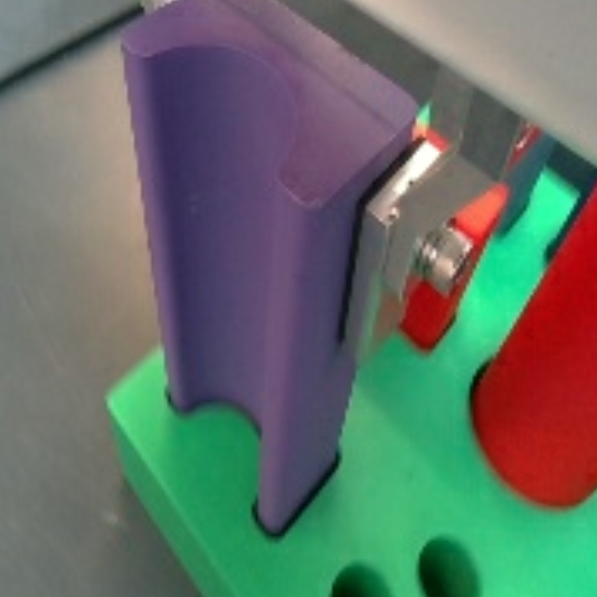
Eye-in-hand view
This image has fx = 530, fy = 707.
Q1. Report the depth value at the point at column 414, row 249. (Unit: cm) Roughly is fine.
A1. Approximately 11cm

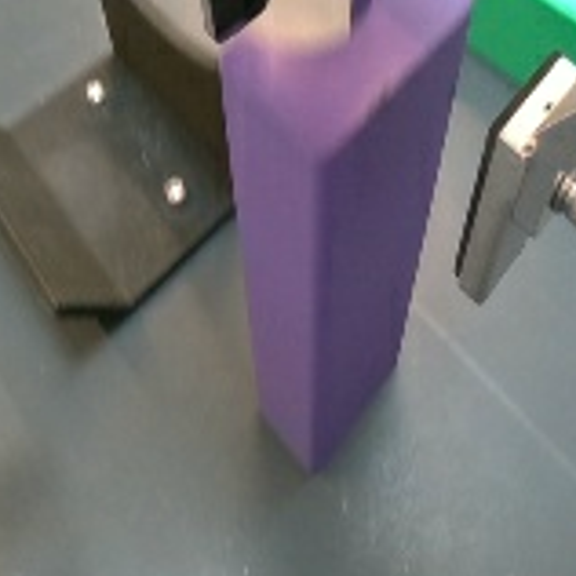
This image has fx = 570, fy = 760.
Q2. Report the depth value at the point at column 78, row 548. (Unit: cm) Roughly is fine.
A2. Approximately 24cm

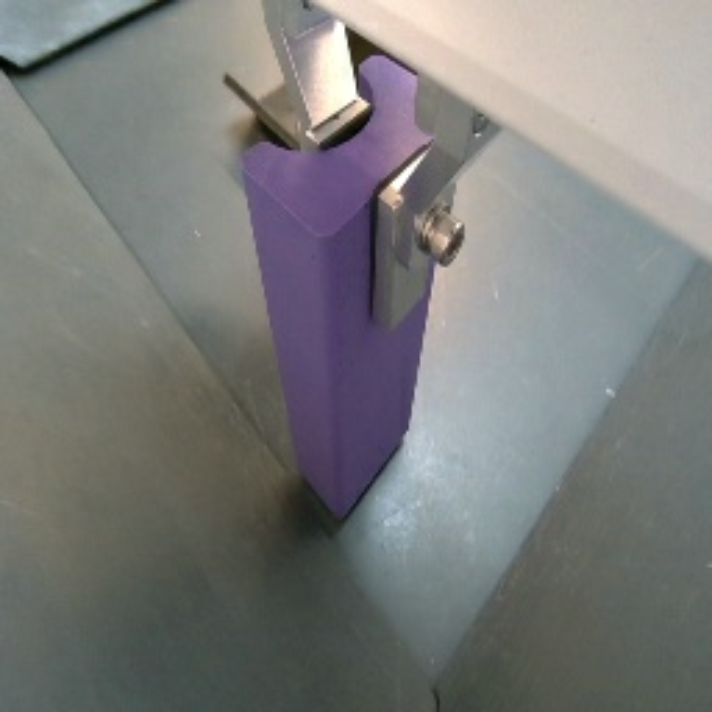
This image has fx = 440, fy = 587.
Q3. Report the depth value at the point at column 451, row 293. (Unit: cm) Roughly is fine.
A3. Approximately 30cm

